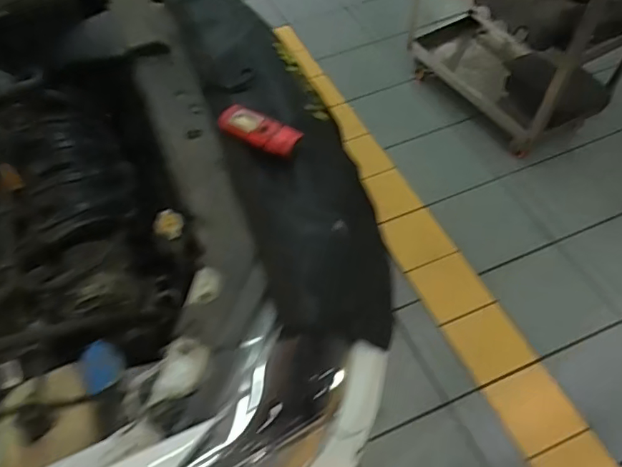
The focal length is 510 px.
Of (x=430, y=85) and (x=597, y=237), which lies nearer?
(x=597, y=237)

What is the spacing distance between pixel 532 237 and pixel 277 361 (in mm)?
1474

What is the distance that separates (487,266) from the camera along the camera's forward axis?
6.297 ft

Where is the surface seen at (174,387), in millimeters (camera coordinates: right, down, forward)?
(-173, 195, 634)

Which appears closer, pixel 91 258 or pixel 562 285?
pixel 91 258

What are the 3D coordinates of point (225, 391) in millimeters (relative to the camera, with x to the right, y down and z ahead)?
(-106, 194, 618)

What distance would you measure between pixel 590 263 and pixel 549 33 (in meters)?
0.792

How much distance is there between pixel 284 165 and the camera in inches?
33.96

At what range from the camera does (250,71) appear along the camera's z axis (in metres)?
1.018

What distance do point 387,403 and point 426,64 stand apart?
58.23 inches

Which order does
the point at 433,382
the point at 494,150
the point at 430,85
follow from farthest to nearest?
the point at 430,85, the point at 494,150, the point at 433,382

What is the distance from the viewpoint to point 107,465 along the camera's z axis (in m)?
0.560

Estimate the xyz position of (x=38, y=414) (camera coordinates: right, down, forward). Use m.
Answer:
(-0.319, 0.212, 0.576)

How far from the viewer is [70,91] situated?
1038 millimetres

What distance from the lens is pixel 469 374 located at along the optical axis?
4.882 ft

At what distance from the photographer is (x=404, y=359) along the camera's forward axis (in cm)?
146.6

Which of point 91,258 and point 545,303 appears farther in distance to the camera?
point 545,303

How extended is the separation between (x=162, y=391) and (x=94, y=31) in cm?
81.9

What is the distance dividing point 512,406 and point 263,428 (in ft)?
3.406

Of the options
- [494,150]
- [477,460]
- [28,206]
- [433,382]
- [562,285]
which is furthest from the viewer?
[494,150]

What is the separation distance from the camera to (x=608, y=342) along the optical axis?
153.3 cm

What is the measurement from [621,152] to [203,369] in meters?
1.882

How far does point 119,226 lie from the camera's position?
35.68 inches
